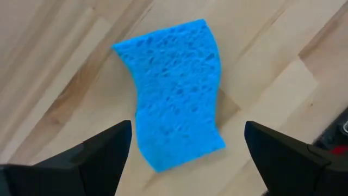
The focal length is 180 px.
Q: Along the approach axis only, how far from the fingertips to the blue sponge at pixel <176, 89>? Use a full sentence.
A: Moving straight along its axis, the tool tip reaches the level of the blue sponge at pixel <176, 89> after 0.029 m.
